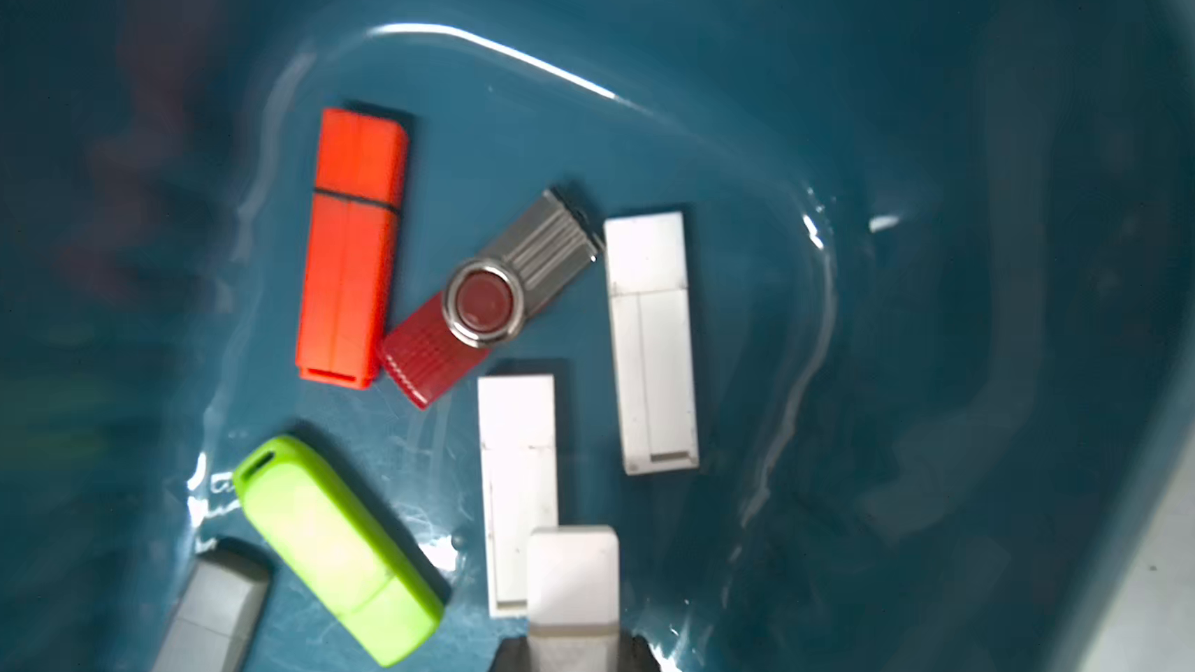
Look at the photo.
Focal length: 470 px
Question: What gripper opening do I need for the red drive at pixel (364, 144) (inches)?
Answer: about 0.7 inches

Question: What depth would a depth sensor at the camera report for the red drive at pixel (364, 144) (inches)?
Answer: about 3.9 inches

